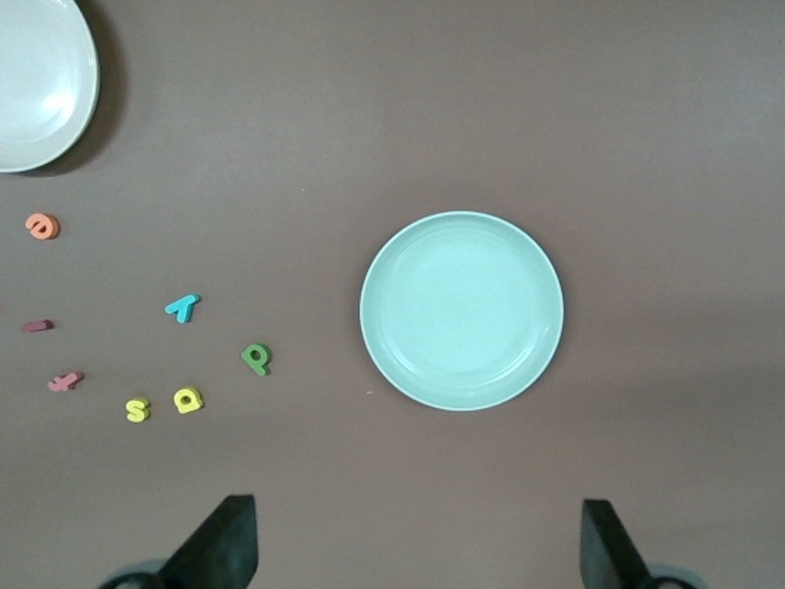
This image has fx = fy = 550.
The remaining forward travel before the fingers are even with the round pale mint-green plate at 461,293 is 0.40 m.
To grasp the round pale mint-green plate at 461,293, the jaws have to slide right.
